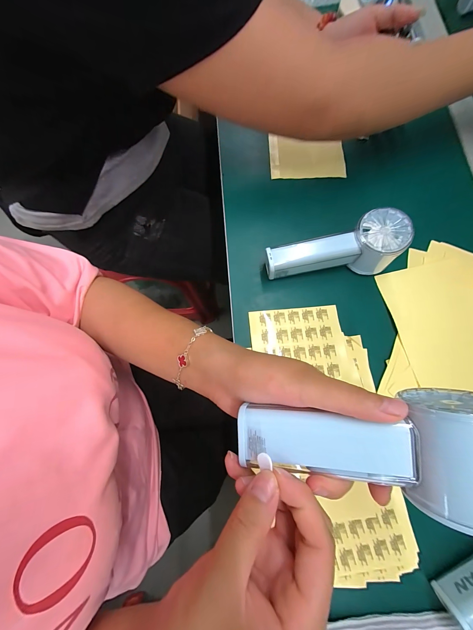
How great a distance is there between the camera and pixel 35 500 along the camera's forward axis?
0.527 feet

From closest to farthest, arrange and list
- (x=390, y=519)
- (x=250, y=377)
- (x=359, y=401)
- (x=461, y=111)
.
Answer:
(x=359, y=401), (x=250, y=377), (x=390, y=519), (x=461, y=111)

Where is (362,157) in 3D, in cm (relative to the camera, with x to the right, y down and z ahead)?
(17.9, -22.5, 35.5)

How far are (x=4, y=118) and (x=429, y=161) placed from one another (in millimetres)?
571

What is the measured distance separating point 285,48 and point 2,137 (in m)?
0.365

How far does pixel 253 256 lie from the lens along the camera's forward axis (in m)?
0.323

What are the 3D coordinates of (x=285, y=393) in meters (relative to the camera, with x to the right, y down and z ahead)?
(0.031, 0.049, 0.157)

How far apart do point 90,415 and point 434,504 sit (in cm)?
23.3

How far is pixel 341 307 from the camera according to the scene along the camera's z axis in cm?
30.5

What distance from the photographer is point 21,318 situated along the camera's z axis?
0.606ft

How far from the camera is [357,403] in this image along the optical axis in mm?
142

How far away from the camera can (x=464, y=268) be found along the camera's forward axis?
30.6 centimetres

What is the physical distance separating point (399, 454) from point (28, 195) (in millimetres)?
561

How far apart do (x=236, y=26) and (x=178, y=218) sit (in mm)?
317

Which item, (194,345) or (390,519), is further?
(390,519)

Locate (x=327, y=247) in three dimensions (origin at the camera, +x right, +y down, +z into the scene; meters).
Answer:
(0.100, -0.074, 0.275)

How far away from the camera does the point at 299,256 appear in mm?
278

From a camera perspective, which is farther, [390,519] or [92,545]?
[390,519]

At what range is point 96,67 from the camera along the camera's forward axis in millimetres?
251

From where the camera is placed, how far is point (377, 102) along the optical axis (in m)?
0.252

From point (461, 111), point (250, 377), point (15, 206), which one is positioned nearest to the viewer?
point (250, 377)

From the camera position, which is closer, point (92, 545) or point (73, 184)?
point (92, 545)

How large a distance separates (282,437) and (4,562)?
0.168 meters
